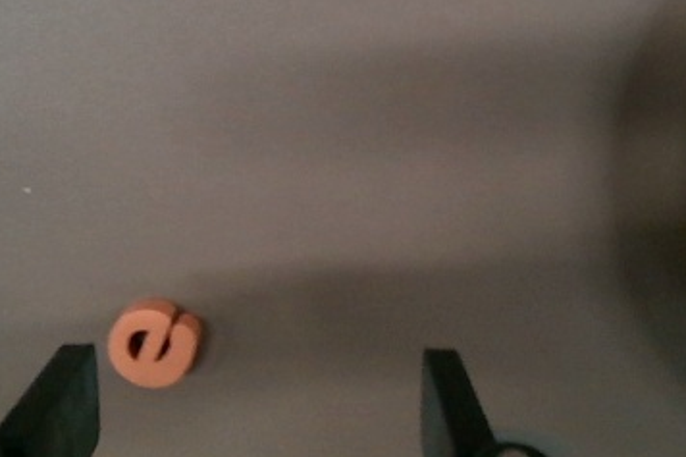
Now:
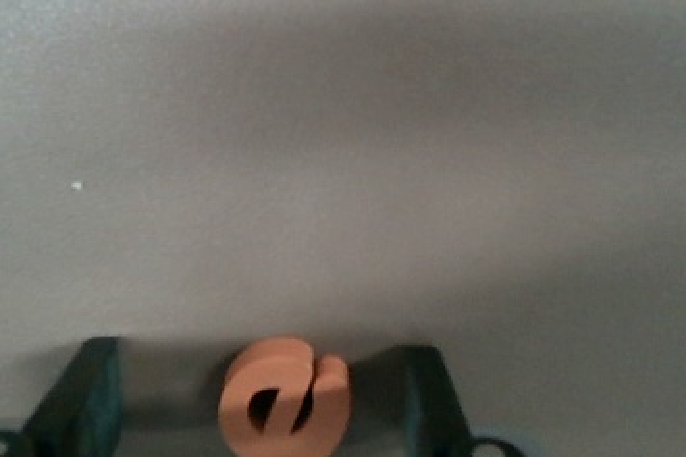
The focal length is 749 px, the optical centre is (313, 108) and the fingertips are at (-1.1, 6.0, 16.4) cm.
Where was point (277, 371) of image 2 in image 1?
[148, 319]
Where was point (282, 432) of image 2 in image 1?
[149, 360]
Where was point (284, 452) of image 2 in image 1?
[150, 373]
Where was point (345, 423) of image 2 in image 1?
[192, 355]
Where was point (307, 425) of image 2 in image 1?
[166, 356]
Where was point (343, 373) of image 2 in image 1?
[194, 322]
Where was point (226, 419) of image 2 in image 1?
[113, 349]
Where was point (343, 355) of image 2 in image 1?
[198, 310]
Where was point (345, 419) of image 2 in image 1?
[192, 353]
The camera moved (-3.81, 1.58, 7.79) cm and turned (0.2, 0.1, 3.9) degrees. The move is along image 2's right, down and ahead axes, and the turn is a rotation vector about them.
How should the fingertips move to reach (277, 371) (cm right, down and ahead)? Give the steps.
Same point in image 1: (148, 319)
Lens distortion: small
With the camera's turn undone = (148, 319) rotated by (-0.2, -0.1, -3.9) degrees = (161, 333)
Disparity in x = 161 - 277 = -116 px
Pixels from centre = 161 - 313 = -152 px
Depth = (focal length * move right - pixels from centre * move ahead) / disparity = (749 * (-3.81) - (-152) * 7.79) / (-116) = (-2853.69 - (-1184.08)) / (-116) = -1669.61 / (-116) = 14.4 cm
Right of the camera = (x - centre x) * depth / focal length = (277 - 313) * 14.4 / 749 = -0.7 cm
Down from the camera = (y - centre y) * depth / focal length = (371 - 108) * 14.4 / 749 = 5.1 cm
From the fingertips = (right, down, depth) - fingertips = (-0.7, 5.1, 14.4) - (-1.1, 6.0, 16.4) = (0.4, -0.9, -2.0) cm
If I closed now, would that point be between the fingertips? maybe
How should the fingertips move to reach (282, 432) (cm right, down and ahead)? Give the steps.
Same point in image 1: (149, 360)
Lens distortion: small
With the camera's turn undone = (149, 360) rotated by (-0.2, -0.1, -3.9) degrees = (165, 374)
Disparity in x = 165 - 282 = -117 px
Pixels from centre = 165 - 313 = -148 px
Depth = (focal length * move right - pixels from centre * move ahead) / disparity = (749 * (-3.81) - (-148) * 7.79) / (-117) = (-2853.69 - (-1152.92)) / (-117) = -1700.77 / (-117) = 14.5 cm
Right of the camera = (x - centre x) * depth / focal length = (282 - 313) * 14.5 / 749 = -0.6 cm
Down from the camera = (y - centre y) * depth / focal length = (432 - 108) * 14.5 / 749 = 6.3 cm
From the fingertips = (right, down, depth) - fingertips = (-0.6, 6.3, 14.5) - (-1.1, 6.0, 16.4) = (0.5, 0.3, -1.9) cm
If I closed now, would that point be between the fingertips? yes
